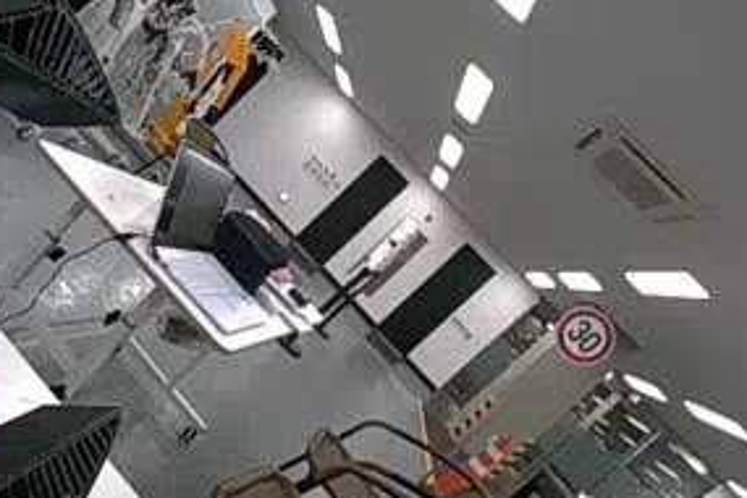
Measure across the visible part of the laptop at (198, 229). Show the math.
Physical size ~ 39.0 cm
Opposite edges: (178, 149), (223, 330)
Apparent size = sqrt((223 - 178)**2 + (330 - 149)**2) = 187 px
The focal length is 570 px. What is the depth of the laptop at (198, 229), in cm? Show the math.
Depth = focal length * physical size / apparent size = 570 * 39.0 / 187 = 118.9 cm
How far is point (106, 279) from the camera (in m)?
2.91
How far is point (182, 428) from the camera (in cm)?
234.1
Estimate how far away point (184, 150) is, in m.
1.20
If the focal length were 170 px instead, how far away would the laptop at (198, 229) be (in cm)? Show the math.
Depth = focal length * physical size / apparent size = 170 * 39.0 / 187 = 35.5 cm
